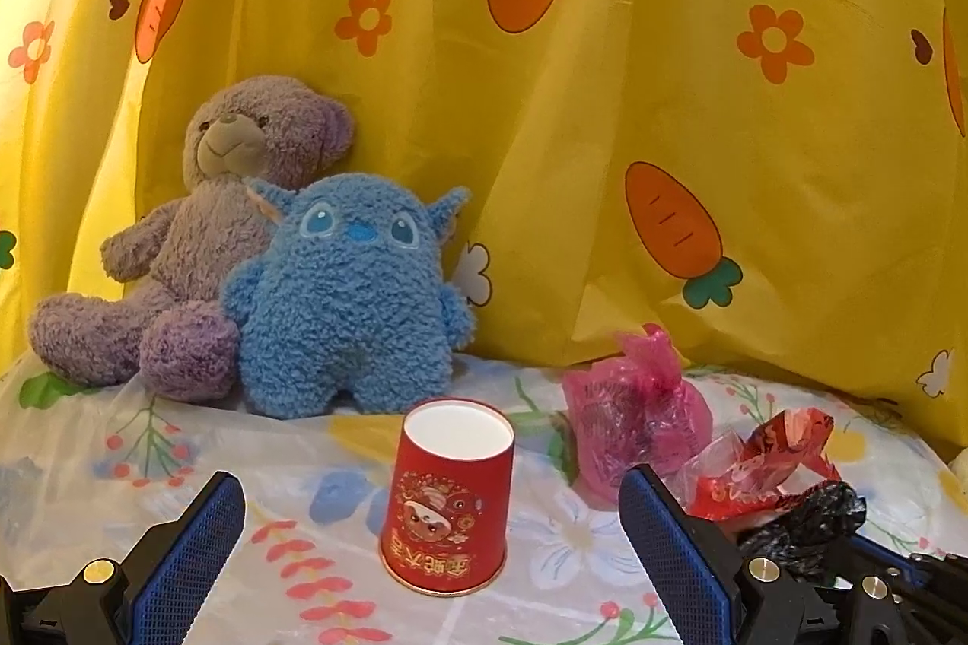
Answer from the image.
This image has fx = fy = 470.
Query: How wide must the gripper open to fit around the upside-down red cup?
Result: around 5.7 cm
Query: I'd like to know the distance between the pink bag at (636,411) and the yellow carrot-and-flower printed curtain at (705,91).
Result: around 31.8 cm
